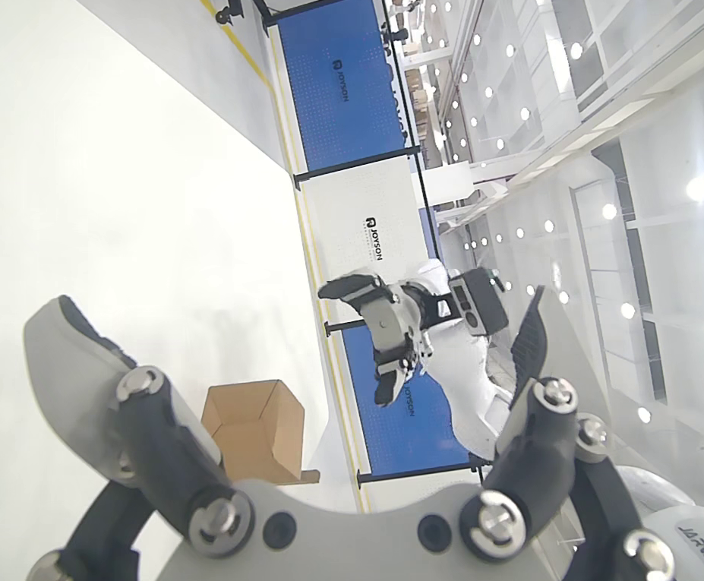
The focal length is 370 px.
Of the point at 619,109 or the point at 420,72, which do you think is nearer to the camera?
the point at 619,109

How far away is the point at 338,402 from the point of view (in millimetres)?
3348

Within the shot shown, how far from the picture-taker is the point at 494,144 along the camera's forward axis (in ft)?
19.993

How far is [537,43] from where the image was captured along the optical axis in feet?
14.693

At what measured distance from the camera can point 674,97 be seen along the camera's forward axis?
3497 millimetres

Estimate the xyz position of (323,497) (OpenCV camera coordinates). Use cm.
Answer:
(-19.8, 142.0, 251.6)

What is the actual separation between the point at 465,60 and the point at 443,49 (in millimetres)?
463

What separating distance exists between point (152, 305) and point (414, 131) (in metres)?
3.153

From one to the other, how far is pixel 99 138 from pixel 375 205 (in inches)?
114.72

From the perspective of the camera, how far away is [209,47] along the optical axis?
1999 millimetres

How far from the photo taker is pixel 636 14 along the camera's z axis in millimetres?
3326

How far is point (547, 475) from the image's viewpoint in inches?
2.66

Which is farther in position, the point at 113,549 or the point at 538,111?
the point at 538,111

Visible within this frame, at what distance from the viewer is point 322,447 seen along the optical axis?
276.6 cm

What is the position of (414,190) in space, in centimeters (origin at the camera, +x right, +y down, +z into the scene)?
(52.6, -84.7, 303.3)

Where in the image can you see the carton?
[257,426]

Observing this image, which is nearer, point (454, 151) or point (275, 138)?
point (275, 138)

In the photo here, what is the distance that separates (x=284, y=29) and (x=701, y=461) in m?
6.817
